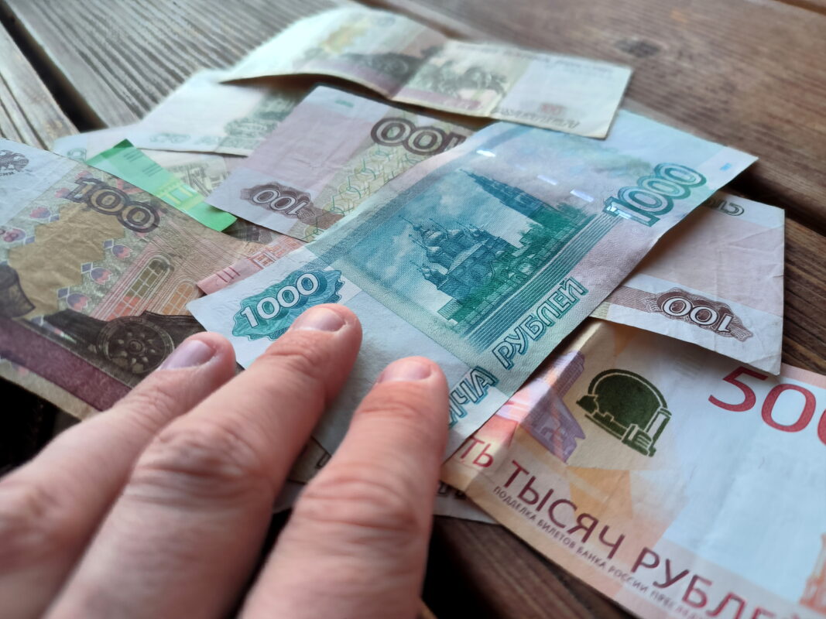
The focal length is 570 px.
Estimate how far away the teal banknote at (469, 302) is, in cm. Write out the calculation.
Opposite edges: (315, 430), (754, 160)
Physical size: about 14.0 cm
Apparent size = sqrt((754 - 315)^2 + (430 - 160)^2) = 515 px
Distance from the camera = focal length * physical size / apparent size = 570 * 14.0 / 515 = 15.5 cm
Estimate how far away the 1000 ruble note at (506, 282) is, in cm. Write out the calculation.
Opposite edges: (316, 430), (755, 159)
Physical size: about 14.1 cm
Apparent size = sqrt((755 - 316)^2 + (430 - 159)^2) = 516 px
Distance from the camera = focal length * physical size / apparent size = 570 * 14.1 / 516 = 15.6 cm
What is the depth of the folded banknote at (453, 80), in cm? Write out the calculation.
Opposite edges: (269, 39), (624, 96)
Physical size: about 14.0 cm
Apparent size = sqrt((624 - 269)^2 + (96 - 39)^2) = 360 px
Distance from the camera = focal length * physical size / apparent size = 570 * 14.0 / 360 = 22.2 cm
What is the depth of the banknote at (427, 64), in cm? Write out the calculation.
Opposite edges: (268, 40), (623, 96)
Physical size: about 14.0 cm
Apparent size = sqrt((623 - 268)^2 + (96 - 40)^2) = 359 px
Distance from the camera = focal length * physical size / apparent size = 570 * 14.0 / 359 = 22.2 cm
